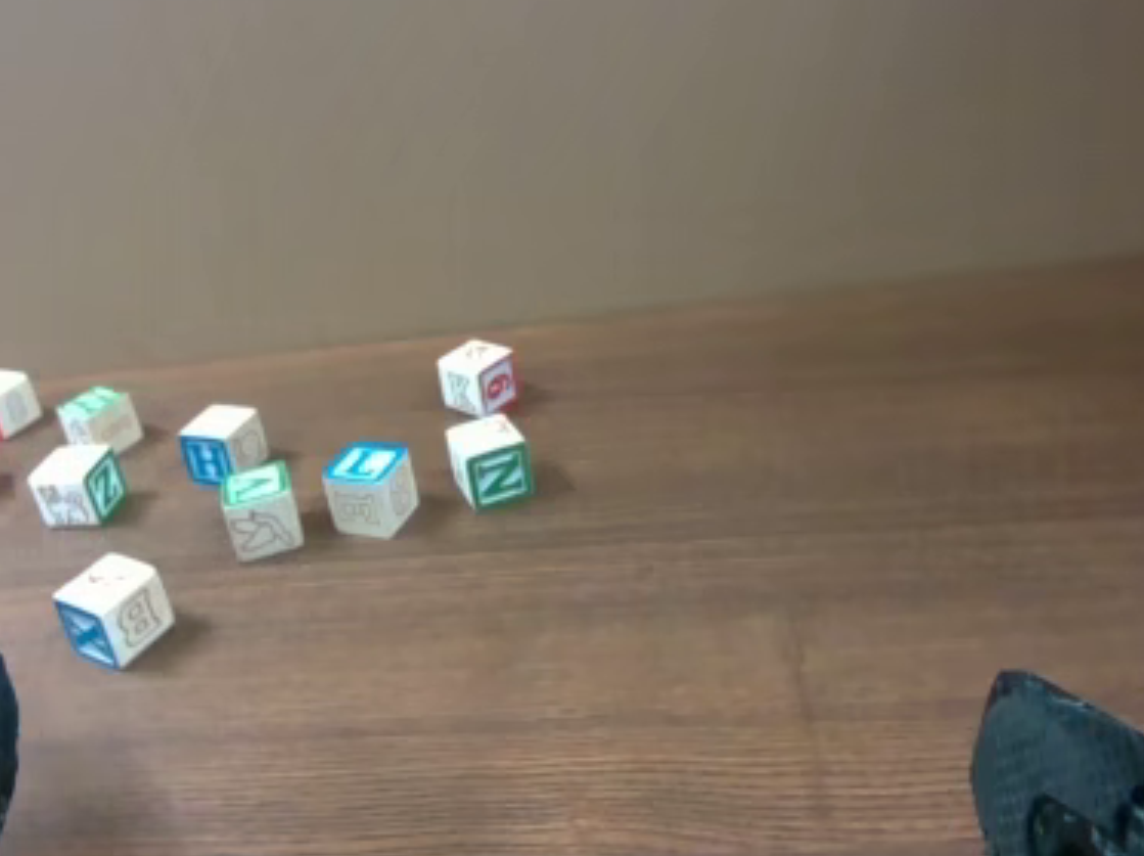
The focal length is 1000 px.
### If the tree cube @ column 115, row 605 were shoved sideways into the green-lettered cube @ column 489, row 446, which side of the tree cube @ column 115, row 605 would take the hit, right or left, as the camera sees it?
Right.

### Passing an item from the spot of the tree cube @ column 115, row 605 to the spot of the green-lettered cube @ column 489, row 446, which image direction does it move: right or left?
Right.

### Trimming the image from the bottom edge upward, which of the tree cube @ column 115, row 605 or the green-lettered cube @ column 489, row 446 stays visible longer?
The green-lettered cube.

